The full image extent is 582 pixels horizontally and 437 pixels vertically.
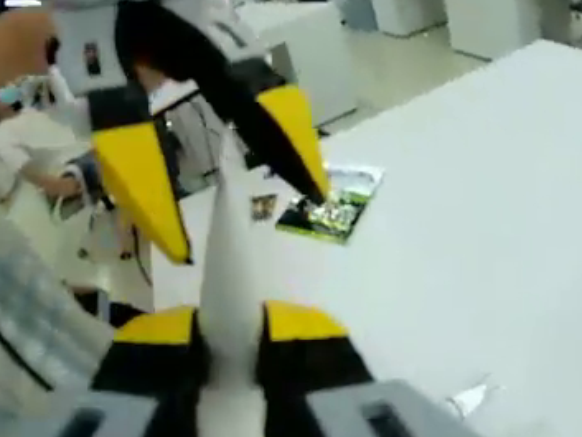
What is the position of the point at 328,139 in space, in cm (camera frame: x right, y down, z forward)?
(7.3, -14.6, 63.4)

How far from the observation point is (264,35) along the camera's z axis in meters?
1.735

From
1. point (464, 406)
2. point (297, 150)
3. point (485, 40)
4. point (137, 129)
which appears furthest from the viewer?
point (485, 40)

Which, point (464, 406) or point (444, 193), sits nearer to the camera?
point (464, 406)

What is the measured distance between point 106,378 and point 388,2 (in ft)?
12.530

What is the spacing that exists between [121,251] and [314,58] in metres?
1.603

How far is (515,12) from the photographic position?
5.690 ft

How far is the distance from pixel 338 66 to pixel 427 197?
70.50 inches

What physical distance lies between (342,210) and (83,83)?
15.89 inches

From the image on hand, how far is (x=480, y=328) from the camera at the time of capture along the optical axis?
29.4cm

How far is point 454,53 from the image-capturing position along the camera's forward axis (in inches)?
98.83

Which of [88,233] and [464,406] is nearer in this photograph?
[464,406]

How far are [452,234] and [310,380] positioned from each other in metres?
0.372

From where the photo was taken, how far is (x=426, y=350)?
29.9cm

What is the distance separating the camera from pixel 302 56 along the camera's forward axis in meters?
1.883

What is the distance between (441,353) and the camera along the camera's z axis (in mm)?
291

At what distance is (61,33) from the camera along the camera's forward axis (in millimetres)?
105

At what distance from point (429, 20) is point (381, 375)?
385.8 centimetres

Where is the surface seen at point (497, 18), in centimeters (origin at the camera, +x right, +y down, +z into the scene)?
(161.9, -134.1, 191.6)

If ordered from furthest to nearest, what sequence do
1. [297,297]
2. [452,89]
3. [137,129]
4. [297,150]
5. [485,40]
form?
[485,40] → [452,89] → [297,297] → [297,150] → [137,129]

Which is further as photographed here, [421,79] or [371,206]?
[421,79]

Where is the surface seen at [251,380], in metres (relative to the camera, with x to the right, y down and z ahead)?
(-0.010, 0.049, 0.095)

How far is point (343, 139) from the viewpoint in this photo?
62.1cm
